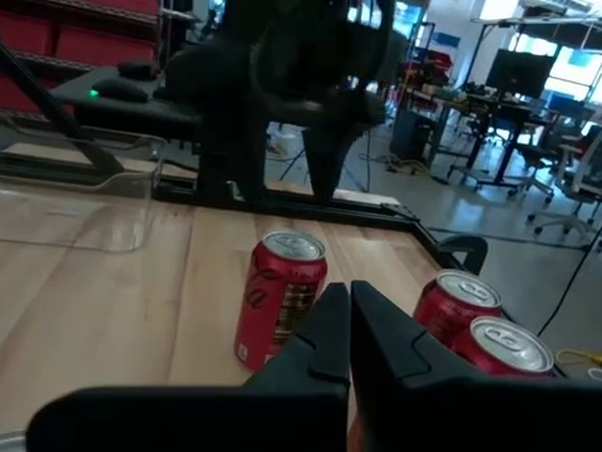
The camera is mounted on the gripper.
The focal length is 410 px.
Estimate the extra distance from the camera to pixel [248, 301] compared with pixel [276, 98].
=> 2.4 inches
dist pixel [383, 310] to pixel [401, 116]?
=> 199.9 inches
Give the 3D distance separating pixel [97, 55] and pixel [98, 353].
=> 101.7 inches
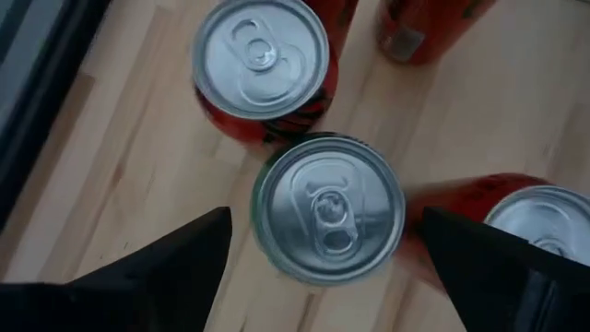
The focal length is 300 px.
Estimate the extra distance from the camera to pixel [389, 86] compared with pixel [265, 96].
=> 5.0 inches
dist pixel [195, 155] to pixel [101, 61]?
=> 4.5 inches
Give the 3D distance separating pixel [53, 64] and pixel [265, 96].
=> 8.7 inches
